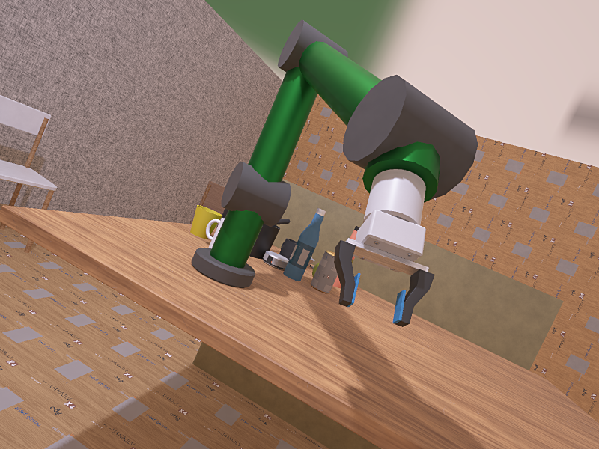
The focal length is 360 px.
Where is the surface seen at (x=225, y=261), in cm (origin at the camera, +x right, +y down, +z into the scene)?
(-15.8, 7.9, 77.1)

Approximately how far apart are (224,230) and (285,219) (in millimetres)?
672

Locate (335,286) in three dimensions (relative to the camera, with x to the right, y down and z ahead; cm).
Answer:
(12.7, 22.4, 129.0)

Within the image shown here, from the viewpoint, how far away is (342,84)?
55.2 centimetres

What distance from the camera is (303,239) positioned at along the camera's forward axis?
1.09 meters

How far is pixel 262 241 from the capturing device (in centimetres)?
116.1

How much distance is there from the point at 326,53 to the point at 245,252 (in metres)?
0.43

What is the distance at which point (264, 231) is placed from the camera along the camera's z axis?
1153mm

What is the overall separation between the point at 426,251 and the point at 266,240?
832 mm

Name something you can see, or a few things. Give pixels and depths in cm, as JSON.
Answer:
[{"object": "cup", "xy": [204, 221], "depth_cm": 109.1}, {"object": "can", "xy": [275, 260], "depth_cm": 113.7}, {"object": "bottle", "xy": [305, 248], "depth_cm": 109.2}]

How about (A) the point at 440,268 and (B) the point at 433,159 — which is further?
(A) the point at 440,268

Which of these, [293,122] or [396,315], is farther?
[293,122]

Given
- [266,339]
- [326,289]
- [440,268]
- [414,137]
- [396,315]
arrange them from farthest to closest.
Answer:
[440,268]
[326,289]
[266,339]
[414,137]
[396,315]

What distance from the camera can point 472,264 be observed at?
5.215 feet

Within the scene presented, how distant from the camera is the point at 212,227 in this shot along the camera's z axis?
111.2 cm

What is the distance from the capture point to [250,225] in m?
0.77

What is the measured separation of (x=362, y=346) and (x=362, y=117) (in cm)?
49.8

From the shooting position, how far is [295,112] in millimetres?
771
